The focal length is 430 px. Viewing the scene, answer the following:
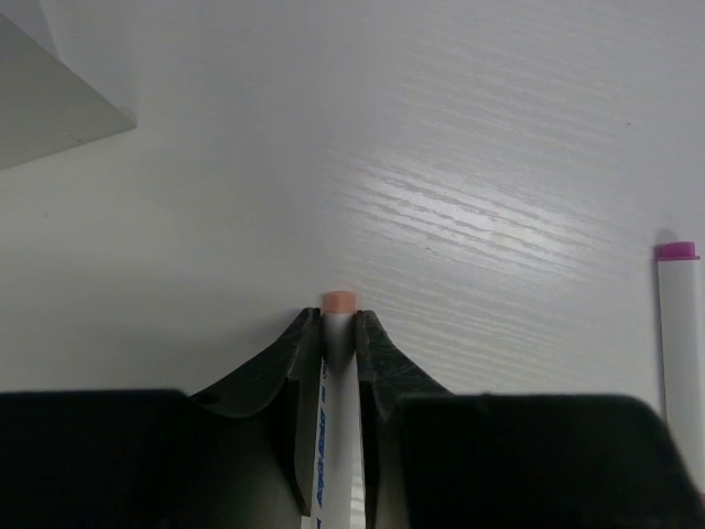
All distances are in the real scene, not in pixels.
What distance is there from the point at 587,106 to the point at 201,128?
0.14 metres

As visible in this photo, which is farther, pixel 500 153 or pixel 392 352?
pixel 500 153

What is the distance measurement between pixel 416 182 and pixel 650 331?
4.23 inches

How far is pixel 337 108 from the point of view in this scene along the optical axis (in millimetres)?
154

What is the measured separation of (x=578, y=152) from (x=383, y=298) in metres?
0.09

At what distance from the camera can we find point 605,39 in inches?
6.52

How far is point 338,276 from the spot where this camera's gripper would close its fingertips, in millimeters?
15

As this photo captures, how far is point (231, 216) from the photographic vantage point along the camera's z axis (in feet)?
0.49

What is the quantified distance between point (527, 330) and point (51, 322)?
16.7 centimetres

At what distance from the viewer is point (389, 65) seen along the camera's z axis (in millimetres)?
156

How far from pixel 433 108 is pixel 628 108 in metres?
0.08

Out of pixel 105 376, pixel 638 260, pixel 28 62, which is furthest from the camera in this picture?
pixel 638 260

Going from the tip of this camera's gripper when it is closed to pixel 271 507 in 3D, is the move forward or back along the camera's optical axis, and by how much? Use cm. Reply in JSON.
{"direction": "back", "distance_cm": 7.9}

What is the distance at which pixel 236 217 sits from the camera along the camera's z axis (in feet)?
0.49

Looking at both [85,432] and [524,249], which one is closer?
[85,432]

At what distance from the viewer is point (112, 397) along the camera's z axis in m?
0.03

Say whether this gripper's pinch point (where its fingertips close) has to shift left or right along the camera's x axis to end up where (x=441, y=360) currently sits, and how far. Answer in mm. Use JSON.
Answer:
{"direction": "right", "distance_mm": 37}

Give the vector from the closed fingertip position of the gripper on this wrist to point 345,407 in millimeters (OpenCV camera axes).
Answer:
(2, 31, 1)

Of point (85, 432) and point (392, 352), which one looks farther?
point (392, 352)

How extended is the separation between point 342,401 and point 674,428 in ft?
0.42

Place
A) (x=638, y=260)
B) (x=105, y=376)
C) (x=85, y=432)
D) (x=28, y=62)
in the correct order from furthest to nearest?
(x=638, y=260) → (x=105, y=376) → (x=28, y=62) → (x=85, y=432)

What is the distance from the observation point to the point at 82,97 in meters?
0.12

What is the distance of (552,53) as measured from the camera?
0.16 metres

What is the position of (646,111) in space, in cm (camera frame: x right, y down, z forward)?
(11.4, -6.2, 16.7)

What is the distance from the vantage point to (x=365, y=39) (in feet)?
0.51

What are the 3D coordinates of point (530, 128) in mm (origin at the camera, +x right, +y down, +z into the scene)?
(66, -54, 162)

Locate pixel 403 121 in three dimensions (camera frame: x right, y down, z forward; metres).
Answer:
(0.018, -0.054, 0.157)
